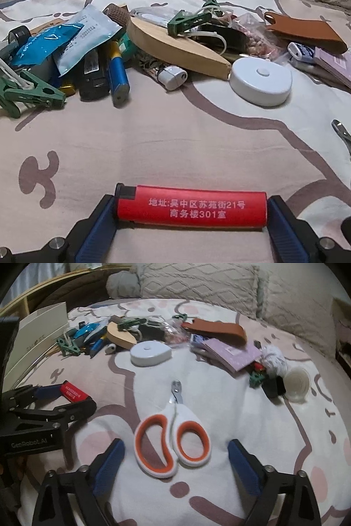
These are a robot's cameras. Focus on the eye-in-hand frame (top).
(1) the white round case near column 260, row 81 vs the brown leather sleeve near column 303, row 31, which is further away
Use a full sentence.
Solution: Comparing the white round case near column 260, row 81 with the brown leather sleeve near column 303, row 31, the object at greater depth is the brown leather sleeve.
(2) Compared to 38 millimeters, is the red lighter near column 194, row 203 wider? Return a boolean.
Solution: false
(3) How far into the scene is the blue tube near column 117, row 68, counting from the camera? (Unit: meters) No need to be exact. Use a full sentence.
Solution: The range from the camera to the blue tube near column 117, row 68 is 0.15 meters.
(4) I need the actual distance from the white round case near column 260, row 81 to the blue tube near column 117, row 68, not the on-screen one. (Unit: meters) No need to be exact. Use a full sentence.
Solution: The vector from the white round case near column 260, row 81 to the blue tube near column 117, row 68 has a length of 0.11 meters.
